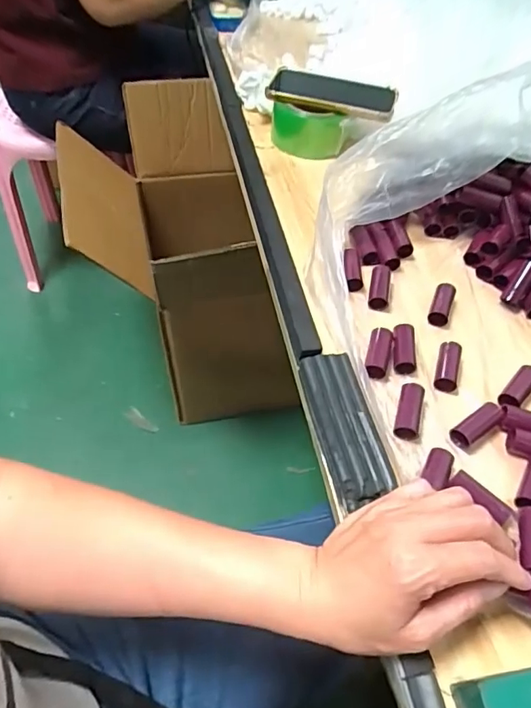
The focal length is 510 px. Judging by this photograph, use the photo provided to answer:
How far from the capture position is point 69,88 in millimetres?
898

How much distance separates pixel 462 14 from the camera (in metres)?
0.94

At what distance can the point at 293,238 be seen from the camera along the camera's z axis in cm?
54.6

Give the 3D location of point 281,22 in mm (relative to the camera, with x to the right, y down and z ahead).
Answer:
(31, -656, 993)

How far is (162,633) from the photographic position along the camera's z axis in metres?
0.42

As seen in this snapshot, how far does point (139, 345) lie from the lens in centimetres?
119.8

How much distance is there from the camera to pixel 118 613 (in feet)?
1.10

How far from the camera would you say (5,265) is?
4.356ft

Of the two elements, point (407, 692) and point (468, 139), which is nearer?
point (407, 692)

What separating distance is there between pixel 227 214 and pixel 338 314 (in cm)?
64.3

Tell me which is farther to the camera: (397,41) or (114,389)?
(114,389)

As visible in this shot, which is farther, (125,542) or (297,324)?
(297,324)

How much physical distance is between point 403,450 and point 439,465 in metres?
0.03

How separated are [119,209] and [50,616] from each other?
695mm

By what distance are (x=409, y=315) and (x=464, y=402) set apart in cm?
10.1

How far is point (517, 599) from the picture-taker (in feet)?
1.15

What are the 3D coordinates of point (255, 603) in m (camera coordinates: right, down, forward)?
(-0.006, 0.157, 0.326)

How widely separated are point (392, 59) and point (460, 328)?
0.76 meters

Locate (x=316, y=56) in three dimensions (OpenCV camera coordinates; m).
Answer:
(0.090, -0.528, 0.892)

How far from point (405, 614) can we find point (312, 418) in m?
0.18

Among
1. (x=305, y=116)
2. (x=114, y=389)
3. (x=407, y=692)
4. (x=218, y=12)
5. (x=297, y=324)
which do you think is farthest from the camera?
(x=114, y=389)

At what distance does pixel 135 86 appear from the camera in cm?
87.1

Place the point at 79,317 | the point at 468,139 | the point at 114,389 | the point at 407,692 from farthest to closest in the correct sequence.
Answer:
the point at 79,317 → the point at 114,389 → the point at 468,139 → the point at 407,692
